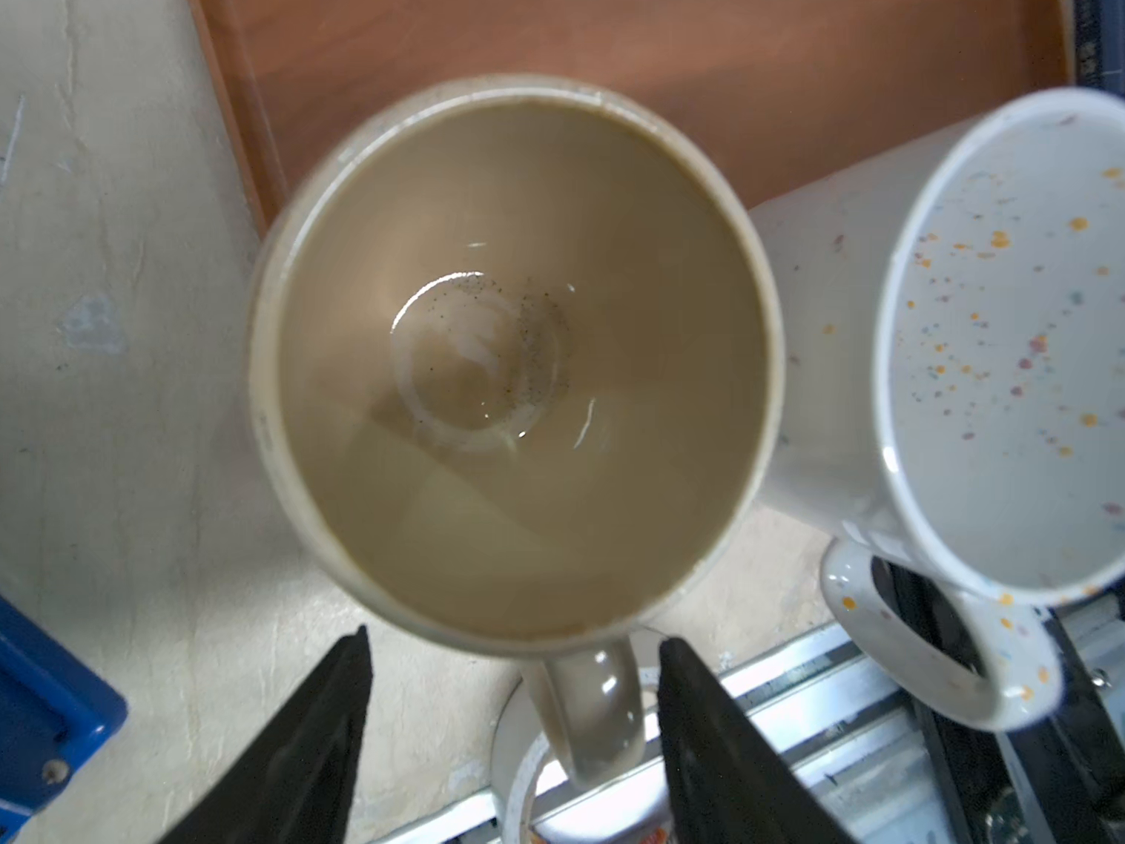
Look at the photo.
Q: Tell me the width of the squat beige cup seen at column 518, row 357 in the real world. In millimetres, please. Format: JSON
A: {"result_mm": 83}
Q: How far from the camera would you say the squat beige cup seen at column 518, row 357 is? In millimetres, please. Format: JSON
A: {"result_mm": 166}
